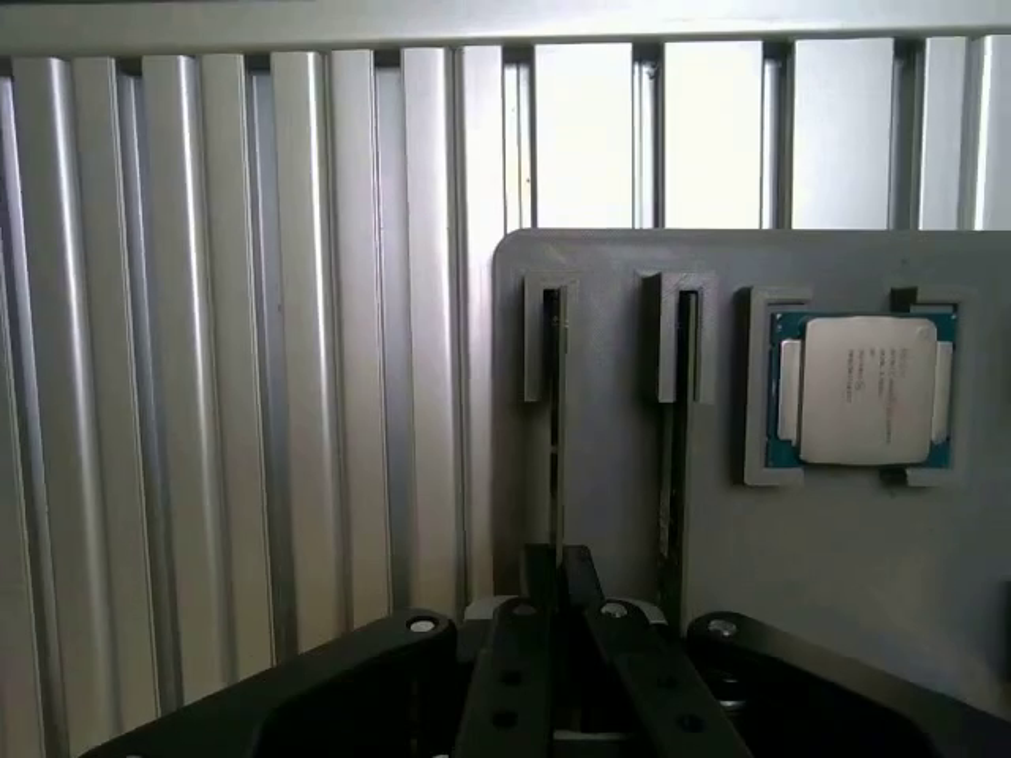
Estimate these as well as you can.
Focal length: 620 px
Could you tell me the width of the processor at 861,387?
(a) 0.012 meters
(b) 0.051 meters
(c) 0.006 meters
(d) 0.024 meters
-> (b)
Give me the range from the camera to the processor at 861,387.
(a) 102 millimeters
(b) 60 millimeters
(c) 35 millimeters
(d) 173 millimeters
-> (d)
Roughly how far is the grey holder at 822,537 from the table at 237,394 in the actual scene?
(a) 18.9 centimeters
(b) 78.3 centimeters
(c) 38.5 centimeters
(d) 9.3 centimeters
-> (a)
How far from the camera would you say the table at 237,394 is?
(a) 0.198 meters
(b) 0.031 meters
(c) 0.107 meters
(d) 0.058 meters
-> (a)
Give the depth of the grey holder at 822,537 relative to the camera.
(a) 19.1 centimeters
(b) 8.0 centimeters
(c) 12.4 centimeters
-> (a)
